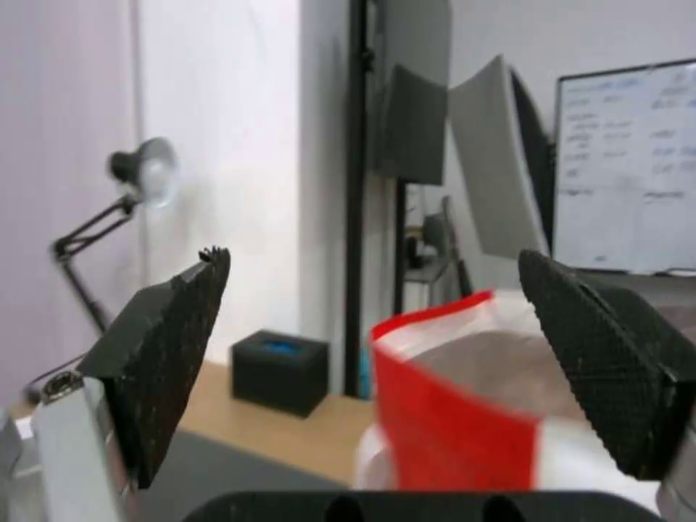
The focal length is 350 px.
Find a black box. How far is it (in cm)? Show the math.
Location: (279, 370)
Endpoints: (232, 363), (327, 382)
Apparent span = √((327 − 232)² + (382 − 363)²) = 97 px
Physical span ≈ 22.1 cm
Distance = focal length × physical span ÷ apparent span = 350 × 22.1 ÷ 97 = 79.7 cm
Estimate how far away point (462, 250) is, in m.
2.812
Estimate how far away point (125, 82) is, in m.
1.008
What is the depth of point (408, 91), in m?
1.120
